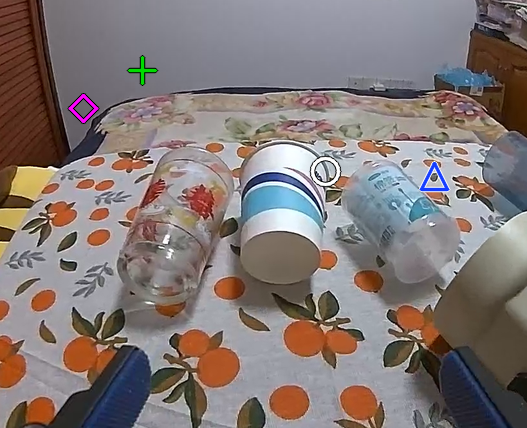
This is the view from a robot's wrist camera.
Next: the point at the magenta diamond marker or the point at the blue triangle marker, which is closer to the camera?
the point at the blue triangle marker
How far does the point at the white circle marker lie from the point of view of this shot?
30 centimetres
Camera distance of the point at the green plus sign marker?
207 centimetres
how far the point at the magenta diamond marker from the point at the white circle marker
226 centimetres
